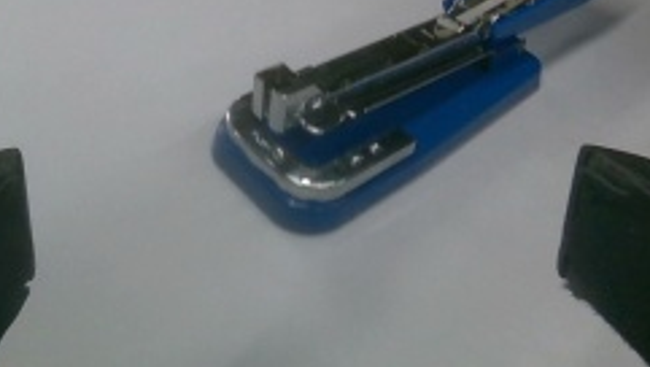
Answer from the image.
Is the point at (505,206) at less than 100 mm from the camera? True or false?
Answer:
false
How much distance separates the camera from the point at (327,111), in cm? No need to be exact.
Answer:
19
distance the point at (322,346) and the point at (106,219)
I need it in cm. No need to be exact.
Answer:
8
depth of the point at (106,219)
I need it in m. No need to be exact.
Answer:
0.18
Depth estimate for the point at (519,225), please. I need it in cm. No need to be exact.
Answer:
20
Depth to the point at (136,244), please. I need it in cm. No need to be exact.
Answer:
18
